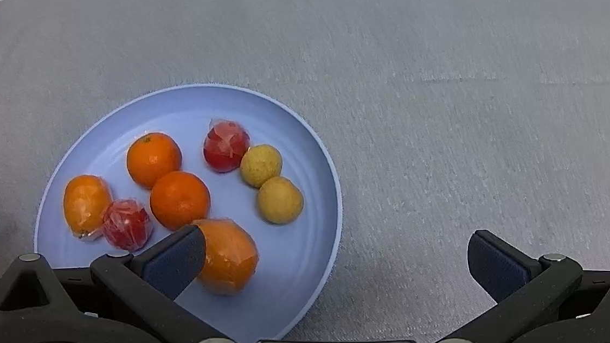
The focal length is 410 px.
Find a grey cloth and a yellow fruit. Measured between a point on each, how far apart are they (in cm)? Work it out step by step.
Grey cloth: pixel (595, 121), depth ≈ 28.6 cm
Yellow fruit: pixel (278, 199), depth ≈ 22.6 cm
Gap across the image ≈ 24.8 cm
Depth gap = 28.6 - 22.6 = 6.0 cm
Distance = √(gap across the image² + depth gap²) = √(24.8² + 6.0²) = 25.5 cm
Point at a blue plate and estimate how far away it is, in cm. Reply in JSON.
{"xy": [296, 253], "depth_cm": 22.2}
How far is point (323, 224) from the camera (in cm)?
22.5
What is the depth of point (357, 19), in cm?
35.9
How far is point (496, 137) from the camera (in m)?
0.278
